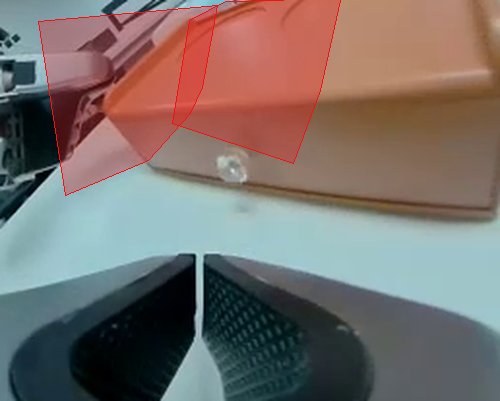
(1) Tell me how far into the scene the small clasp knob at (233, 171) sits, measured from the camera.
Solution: 16 centimeters
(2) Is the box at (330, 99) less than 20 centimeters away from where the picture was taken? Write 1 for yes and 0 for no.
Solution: 1
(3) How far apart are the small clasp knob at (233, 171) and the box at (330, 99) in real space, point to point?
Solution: 8 centimeters
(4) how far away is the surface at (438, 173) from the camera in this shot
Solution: 11 centimeters
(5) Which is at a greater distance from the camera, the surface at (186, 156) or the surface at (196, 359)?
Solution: the surface at (186, 156)
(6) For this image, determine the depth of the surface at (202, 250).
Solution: 18 centimeters
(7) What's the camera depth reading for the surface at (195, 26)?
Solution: 24 centimeters
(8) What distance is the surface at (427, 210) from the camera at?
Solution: 13 centimeters
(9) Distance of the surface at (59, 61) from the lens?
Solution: 17 centimeters
